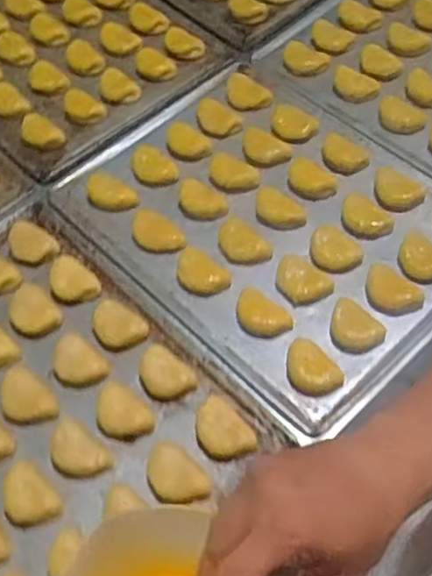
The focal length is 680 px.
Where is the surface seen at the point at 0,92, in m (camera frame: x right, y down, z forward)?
(-0.284, -0.258, 0.947)

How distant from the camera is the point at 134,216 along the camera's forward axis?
0.808 meters

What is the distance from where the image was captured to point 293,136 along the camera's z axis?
867mm

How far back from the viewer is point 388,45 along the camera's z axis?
35.62 inches

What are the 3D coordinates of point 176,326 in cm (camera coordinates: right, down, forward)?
(-4.1, 4.2, 72.8)

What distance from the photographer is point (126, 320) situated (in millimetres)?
721

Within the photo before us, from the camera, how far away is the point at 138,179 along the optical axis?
0.838 m

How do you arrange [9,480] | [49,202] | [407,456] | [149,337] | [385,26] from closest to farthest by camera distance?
[407,456] → [9,480] → [149,337] → [49,202] → [385,26]

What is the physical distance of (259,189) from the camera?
0.808m

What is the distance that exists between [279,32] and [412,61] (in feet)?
0.688

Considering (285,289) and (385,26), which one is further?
(385,26)

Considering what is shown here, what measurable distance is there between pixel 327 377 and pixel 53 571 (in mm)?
305

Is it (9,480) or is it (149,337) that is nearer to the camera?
(9,480)

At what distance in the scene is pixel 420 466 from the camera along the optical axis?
0.370 m

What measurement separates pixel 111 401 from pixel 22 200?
12.33 inches

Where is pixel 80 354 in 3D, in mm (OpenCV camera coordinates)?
(-138, 69, 710)

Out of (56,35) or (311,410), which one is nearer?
(311,410)

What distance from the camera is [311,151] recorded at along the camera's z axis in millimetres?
843

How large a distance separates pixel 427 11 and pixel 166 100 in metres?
0.387

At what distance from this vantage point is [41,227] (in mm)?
822

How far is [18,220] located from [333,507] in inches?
23.14

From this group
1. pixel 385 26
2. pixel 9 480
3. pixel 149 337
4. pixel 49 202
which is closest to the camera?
pixel 9 480

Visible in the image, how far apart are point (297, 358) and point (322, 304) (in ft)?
0.299
